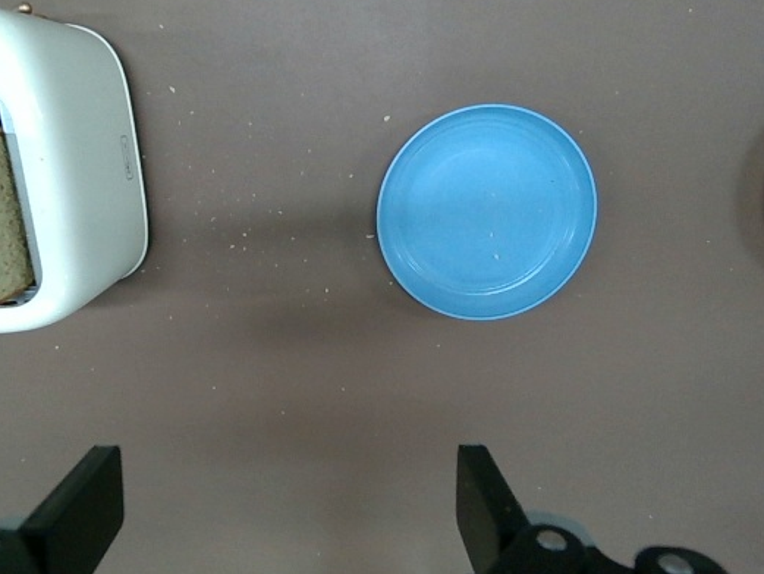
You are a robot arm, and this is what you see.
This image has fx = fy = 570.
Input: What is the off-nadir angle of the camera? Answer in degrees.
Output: 19
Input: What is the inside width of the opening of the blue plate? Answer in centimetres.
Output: 18.8
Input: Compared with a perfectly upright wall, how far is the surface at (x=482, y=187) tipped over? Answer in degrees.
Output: 89
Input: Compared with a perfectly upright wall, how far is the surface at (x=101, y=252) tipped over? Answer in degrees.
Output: 2
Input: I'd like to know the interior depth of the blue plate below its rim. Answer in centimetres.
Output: 1.6
